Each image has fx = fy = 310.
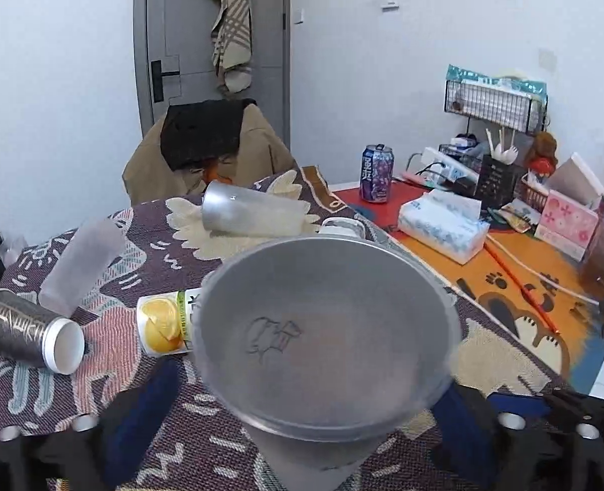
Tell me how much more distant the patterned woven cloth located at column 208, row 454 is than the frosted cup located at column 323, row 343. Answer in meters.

0.083 m

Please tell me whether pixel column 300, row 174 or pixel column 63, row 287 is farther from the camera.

pixel column 300, row 174

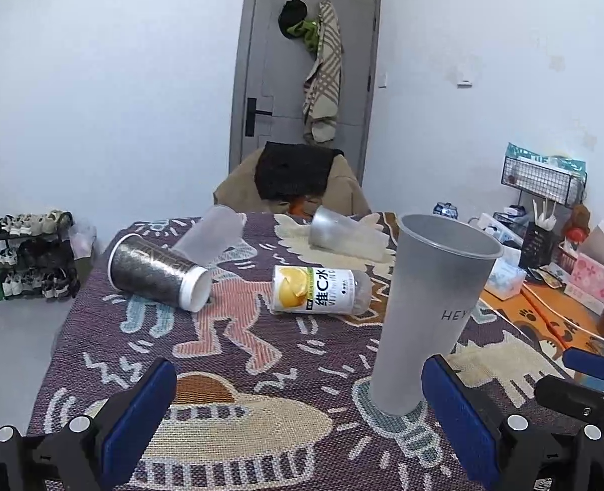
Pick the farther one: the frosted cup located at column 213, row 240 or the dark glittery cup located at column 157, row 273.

the frosted cup

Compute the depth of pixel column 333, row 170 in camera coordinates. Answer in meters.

1.126 m

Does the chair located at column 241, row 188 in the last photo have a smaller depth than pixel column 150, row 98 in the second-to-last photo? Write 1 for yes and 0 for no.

1

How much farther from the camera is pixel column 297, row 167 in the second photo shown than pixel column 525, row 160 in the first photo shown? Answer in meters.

0.525 m

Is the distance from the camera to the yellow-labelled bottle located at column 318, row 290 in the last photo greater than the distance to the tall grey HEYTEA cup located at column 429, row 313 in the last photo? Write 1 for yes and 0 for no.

1

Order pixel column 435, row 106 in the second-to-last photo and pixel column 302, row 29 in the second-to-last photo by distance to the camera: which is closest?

pixel column 435, row 106 in the second-to-last photo

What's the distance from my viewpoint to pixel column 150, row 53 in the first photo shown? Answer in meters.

1.263 m

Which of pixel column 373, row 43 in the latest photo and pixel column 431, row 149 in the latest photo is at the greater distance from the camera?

pixel column 373, row 43 in the latest photo

